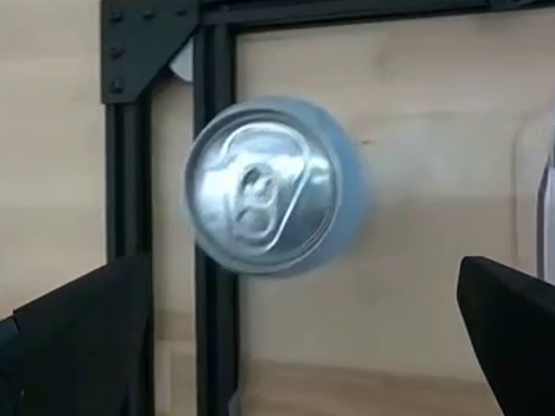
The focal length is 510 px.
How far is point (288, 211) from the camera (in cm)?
16.7
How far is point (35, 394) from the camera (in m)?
0.064
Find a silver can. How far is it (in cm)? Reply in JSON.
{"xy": [275, 192], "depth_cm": 16.8}
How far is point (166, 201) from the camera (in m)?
0.307
